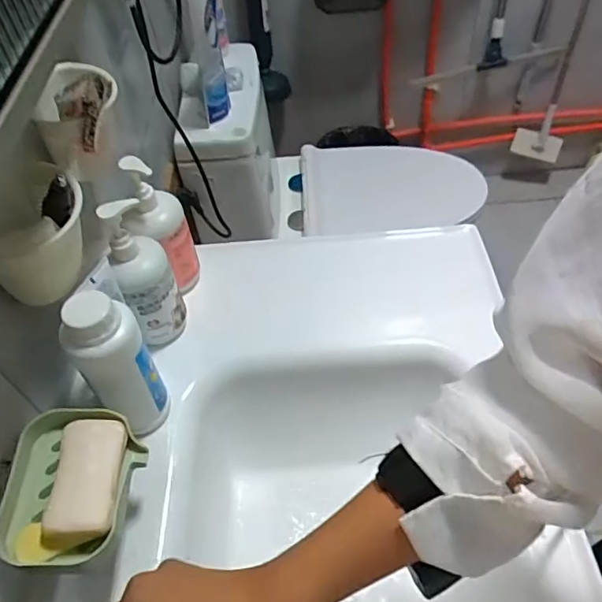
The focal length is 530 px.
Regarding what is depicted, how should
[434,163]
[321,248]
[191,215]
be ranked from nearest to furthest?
[321,248]
[191,215]
[434,163]

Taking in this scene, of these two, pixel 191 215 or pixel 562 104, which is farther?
pixel 562 104

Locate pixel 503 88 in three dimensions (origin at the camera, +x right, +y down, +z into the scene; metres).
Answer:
(0.634, -0.666, 1.676)

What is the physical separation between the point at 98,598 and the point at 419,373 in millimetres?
397

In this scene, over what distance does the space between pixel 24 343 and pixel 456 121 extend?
1570 millimetres

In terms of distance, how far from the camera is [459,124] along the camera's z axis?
1730mm

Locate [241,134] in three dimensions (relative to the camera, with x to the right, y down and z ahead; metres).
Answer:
(-0.112, -0.315, 1.010)

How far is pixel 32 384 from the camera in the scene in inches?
19.68

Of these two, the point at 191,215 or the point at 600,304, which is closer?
the point at 600,304

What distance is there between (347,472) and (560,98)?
1.627 meters

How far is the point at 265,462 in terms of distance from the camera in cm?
65.5

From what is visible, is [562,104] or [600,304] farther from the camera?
[562,104]

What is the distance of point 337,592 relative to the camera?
0.953ft

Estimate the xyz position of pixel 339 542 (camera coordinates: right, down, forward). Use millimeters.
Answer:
(21, 132, 292)

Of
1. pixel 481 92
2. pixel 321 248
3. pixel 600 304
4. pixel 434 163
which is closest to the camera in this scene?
pixel 600 304

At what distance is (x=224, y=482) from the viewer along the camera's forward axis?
66.1 cm

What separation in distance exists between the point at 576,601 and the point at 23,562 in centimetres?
43.7

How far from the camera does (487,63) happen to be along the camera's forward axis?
1.585 metres

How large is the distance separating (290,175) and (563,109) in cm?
100.3

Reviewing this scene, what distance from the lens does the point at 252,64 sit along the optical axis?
123.5 centimetres

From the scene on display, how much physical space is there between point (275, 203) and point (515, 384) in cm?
110.7

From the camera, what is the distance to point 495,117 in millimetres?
1740

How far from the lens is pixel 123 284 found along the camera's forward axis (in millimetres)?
558
